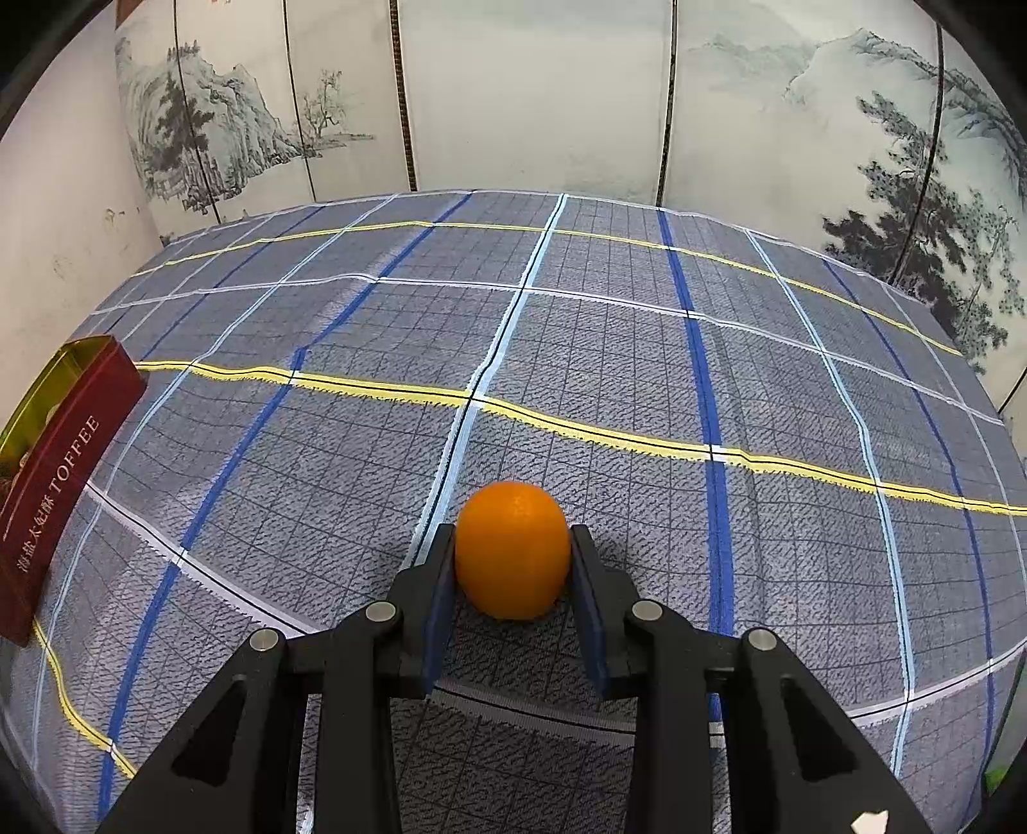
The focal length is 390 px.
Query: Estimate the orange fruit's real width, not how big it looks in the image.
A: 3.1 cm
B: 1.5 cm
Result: A
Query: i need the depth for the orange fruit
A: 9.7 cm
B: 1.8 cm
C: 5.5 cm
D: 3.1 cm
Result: A
